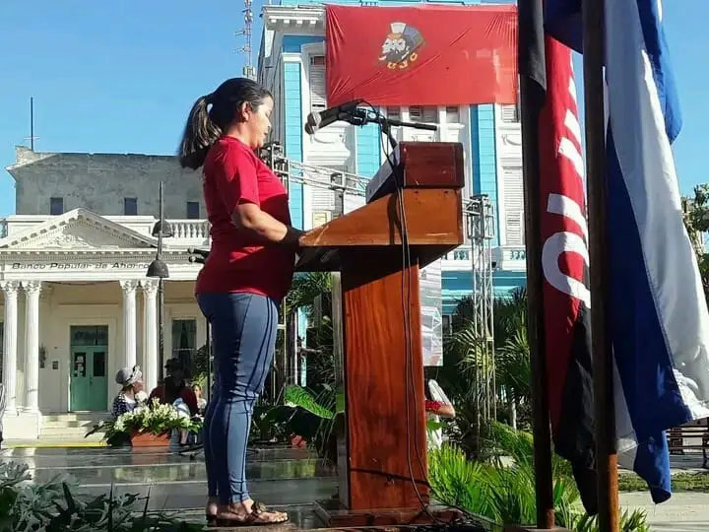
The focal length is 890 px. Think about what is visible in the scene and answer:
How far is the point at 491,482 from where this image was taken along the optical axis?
4.39 m

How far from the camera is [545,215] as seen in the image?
3.15m

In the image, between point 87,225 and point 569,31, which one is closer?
point 569,31

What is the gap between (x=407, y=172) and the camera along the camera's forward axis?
10.2 ft

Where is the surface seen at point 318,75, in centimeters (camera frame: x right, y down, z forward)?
(-117, -618, 2888)

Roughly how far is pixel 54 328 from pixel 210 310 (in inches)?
1389

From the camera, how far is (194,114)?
3398 millimetres

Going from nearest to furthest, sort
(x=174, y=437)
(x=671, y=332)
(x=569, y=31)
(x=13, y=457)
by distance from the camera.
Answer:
(x=671, y=332)
(x=569, y=31)
(x=13, y=457)
(x=174, y=437)

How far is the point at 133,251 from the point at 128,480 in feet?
92.8

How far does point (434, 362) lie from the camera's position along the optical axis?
13539mm

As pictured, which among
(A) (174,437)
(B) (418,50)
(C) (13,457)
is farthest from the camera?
(B) (418,50)

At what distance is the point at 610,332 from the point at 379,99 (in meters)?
25.8

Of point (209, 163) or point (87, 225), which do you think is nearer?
point (209, 163)

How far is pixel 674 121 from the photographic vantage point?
2758 millimetres

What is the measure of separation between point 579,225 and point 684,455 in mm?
16514

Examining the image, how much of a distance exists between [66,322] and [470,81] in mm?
19262

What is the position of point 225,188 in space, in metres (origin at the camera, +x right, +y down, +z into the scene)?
(-0.45, -0.27, 3.10)

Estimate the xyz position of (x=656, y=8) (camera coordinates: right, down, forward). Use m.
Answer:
(0.91, -0.78, 2.69)

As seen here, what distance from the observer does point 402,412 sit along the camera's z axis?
3.18 meters

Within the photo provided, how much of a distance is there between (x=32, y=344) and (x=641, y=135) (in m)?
32.9

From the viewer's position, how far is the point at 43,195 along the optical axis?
38406mm

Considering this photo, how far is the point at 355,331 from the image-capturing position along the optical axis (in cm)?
319
